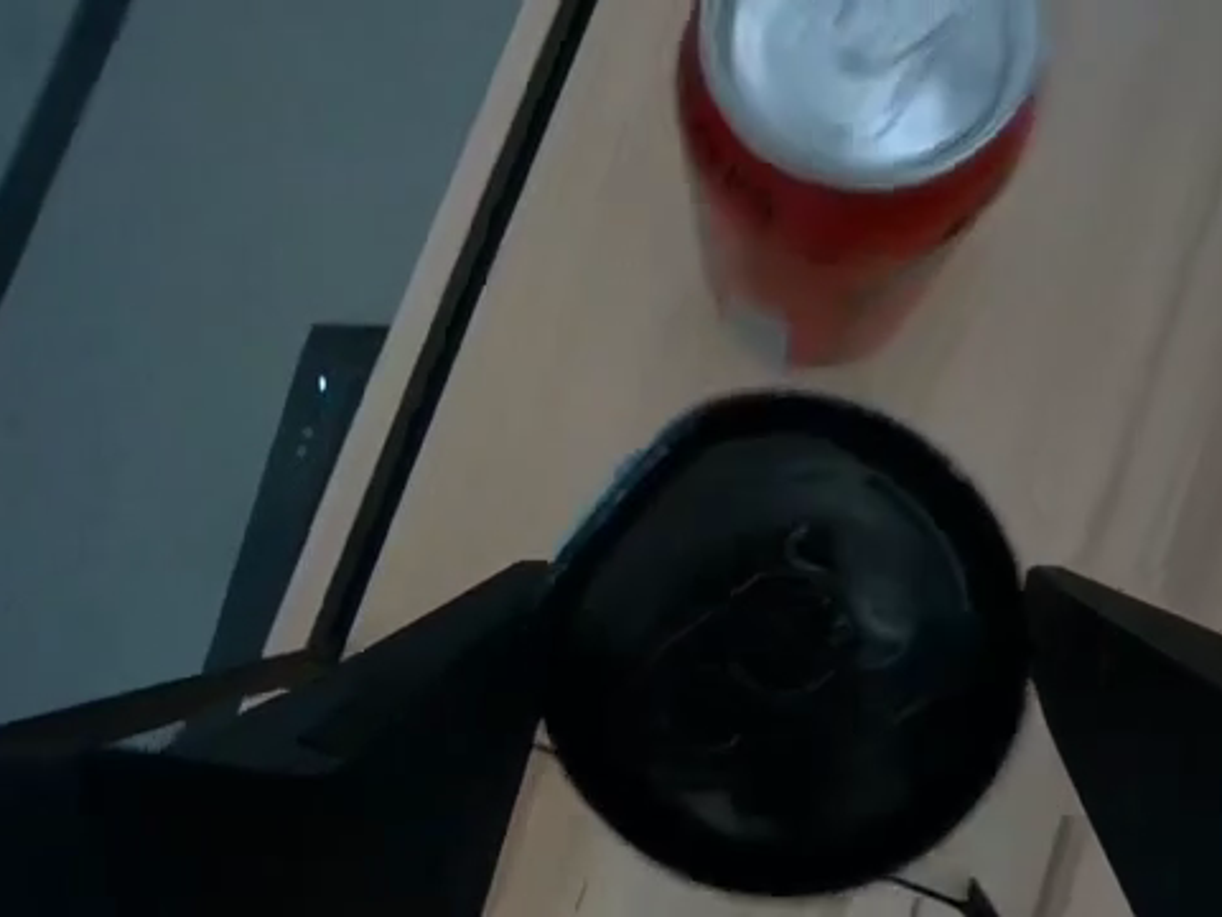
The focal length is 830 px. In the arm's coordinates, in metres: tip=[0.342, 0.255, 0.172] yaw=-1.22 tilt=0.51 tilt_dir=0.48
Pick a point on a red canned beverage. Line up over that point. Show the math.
Red canned beverage: at (859, 100)
Where the gripper would land: (812, 610)
Gap right in the image ~ 0.009 m
Gap up in the image ~ 0.077 m
Image right, in the arm's axes = (cos(yaw), sin(yaw)) = (cos(-1.22), sin(-1.22)) = (0.344, -0.939)
Image up, in the arm's axes = (-sin(yaw), cos(yaw)) = (0.939, 0.344)
Move = gap right * image right + gap up * image up = 0.009 * (0.344, -0.939) + 0.077 * (0.939, 0.344) = (0.075, 0.018) m
New position = tip + move = (0.342, 0.255) + (0.075, 0.018) = (0.417, 0.273) m
Length of the move = sqrt(0.075**2 + 0.018**2) = 0.077 m
Lined up before moving (within 0.02 m)? 0.077 >= 0.02, so no
